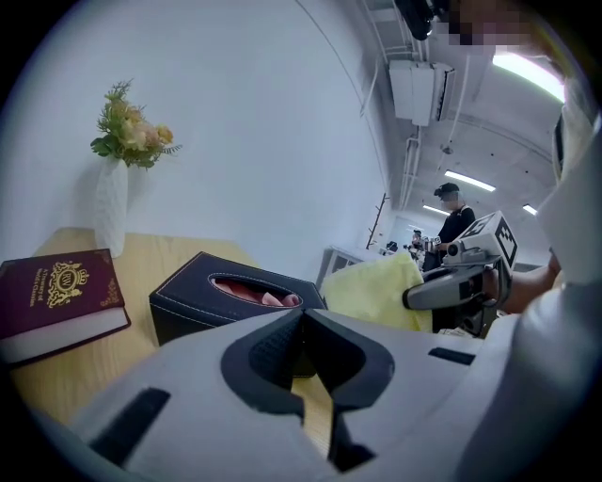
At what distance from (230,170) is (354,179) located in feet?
3.948

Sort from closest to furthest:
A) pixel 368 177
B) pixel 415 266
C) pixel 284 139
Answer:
pixel 415 266 → pixel 284 139 → pixel 368 177

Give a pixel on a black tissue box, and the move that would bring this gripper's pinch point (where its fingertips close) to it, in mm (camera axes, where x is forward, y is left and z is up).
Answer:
(226, 296), offset (27, 89, -7)

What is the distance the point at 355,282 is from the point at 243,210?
0.539m

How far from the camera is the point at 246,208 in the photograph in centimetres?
57.2

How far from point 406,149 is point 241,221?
306.7 cm

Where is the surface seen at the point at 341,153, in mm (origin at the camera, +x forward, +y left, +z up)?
(993, -318, 681)

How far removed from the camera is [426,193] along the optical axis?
306.9 centimetres

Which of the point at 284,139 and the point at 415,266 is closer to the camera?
the point at 415,266

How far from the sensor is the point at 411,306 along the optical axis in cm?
12.2

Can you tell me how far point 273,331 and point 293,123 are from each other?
80.1 cm

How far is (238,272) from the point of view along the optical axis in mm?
190

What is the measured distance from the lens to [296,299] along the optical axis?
183mm

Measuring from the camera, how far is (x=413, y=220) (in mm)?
3482

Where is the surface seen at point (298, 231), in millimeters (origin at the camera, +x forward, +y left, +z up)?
(898, 18, 60)

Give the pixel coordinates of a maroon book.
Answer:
[56,296]

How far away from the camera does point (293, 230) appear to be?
0.857m

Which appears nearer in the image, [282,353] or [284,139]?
[282,353]

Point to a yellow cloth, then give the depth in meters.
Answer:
[376, 292], 0.143 meters

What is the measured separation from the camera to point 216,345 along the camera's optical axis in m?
0.052
